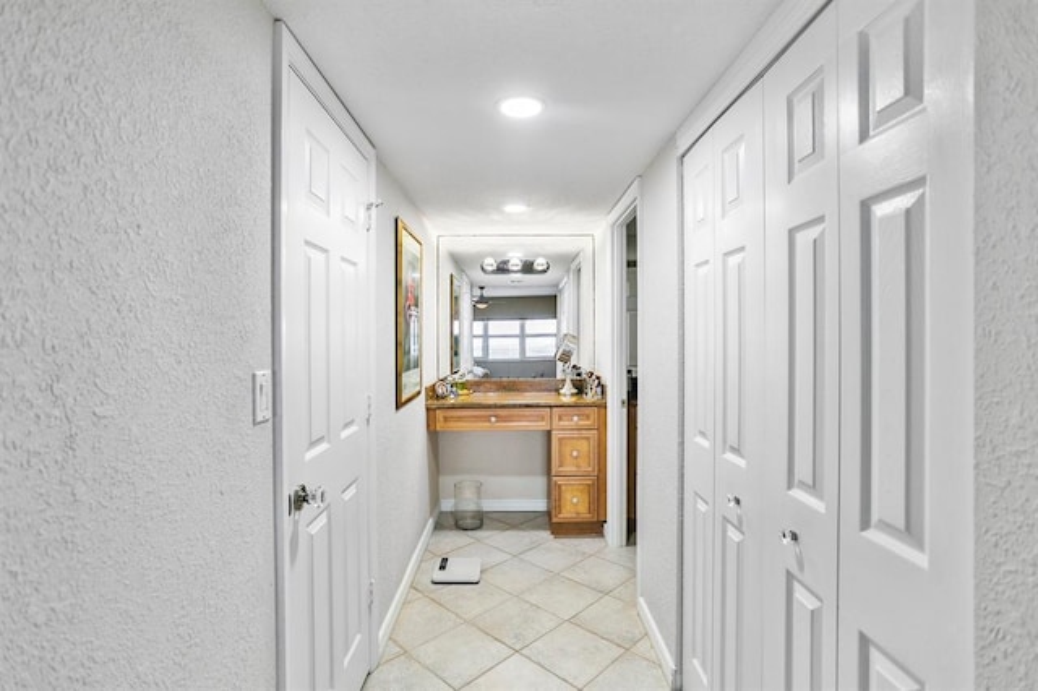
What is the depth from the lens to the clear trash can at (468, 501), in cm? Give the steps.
Edge pixels: (468, 479), (468, 530)
True span across the line of sight ≈ 37.2 cm
Span in pixels = 530 - 479 = 51 px
Focal length ≈ 520 px
Depth = focal length × true span / span in pixels = 520 × 37.2 / 51 = 379.3 cm
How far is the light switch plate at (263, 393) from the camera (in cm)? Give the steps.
Edge pixels: (262, 370), (263, 423)
True span across the line of sight ≈ 12.7 cm
Span in pixels = √((263 - 262)² + (423 - 370)²) = 53 px
Depth = focal length × true span / span in pixels = 520 × 12.7 / 53 = 124.6 cm
